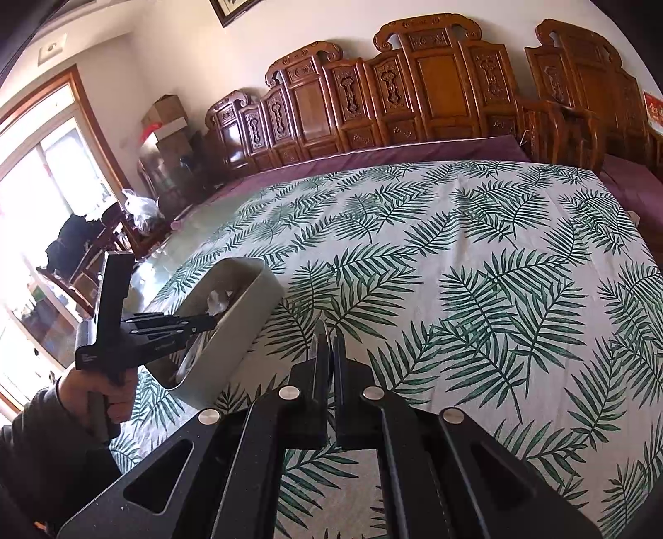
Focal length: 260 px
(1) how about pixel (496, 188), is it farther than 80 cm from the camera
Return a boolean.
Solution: false
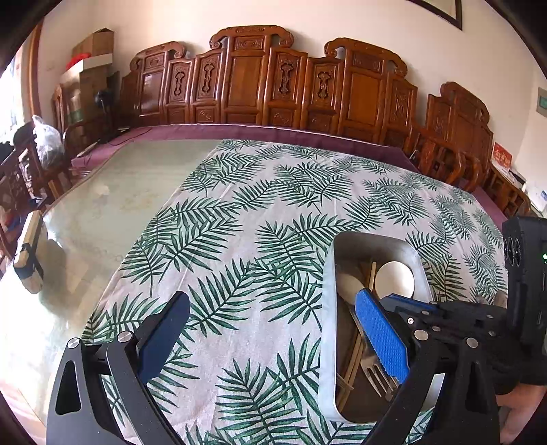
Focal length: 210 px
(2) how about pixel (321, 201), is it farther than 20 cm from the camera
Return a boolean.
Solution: true
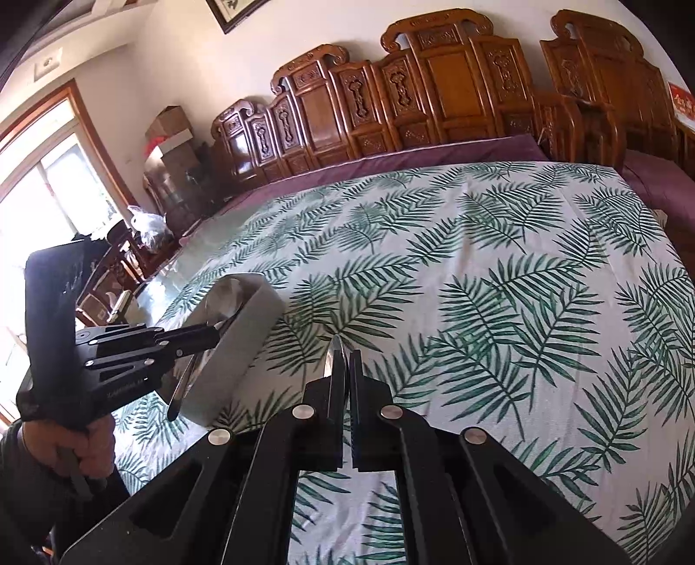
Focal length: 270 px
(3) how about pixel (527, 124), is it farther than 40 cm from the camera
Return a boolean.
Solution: true
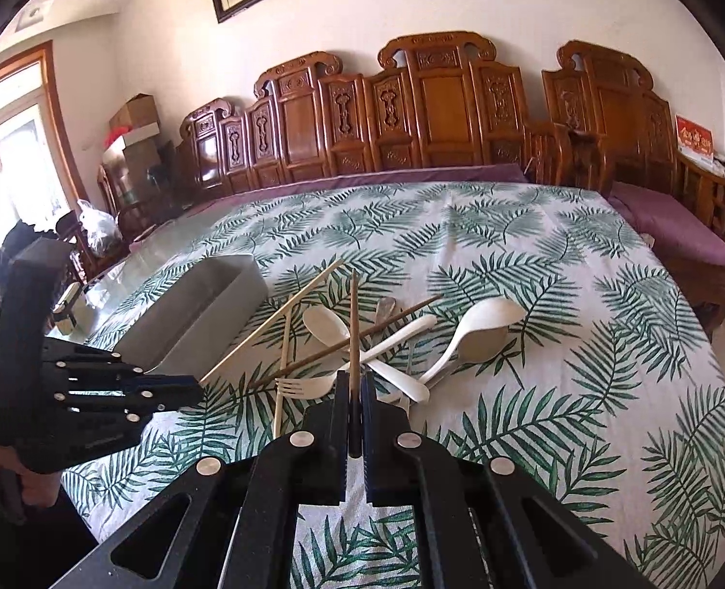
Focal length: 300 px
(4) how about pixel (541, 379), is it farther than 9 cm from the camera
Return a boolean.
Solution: true
